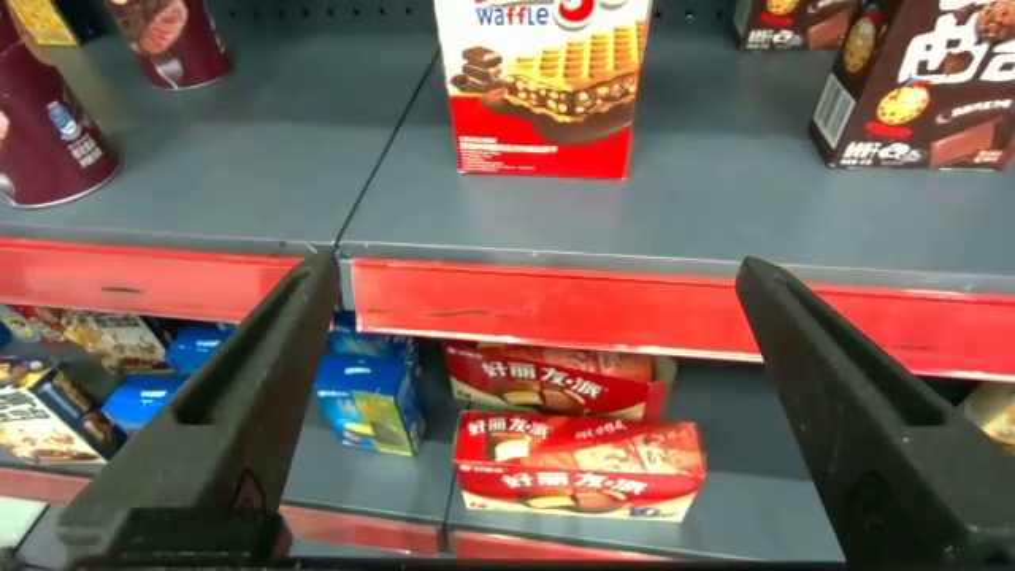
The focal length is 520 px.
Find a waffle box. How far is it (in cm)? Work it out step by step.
Location: (541, 465)
Edge pixels: (455, 460), (705, 473)
Apparent size = sqrt((705 - 455)**2 + (473 - 460)**2) = 250 px
True size ~ 24.5 cm
Depth = focal length * true size / apparent size = 520 * 24.5 / 250 = 51.0 cm
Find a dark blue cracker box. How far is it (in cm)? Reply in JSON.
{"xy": [57, 430], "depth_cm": 60.6}
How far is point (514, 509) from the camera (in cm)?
57.7
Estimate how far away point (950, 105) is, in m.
0.263
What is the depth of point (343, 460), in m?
0.635
